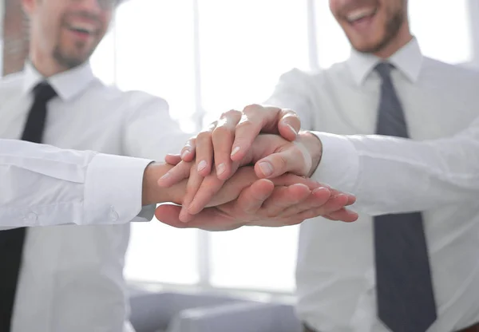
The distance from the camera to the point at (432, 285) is 99.3cm.
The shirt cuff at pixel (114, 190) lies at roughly 81.7cm from the camera.
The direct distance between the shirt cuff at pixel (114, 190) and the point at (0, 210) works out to 13.9cm.
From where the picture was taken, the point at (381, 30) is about 104.6cm away.
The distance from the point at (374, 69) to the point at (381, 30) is 6.2cm.
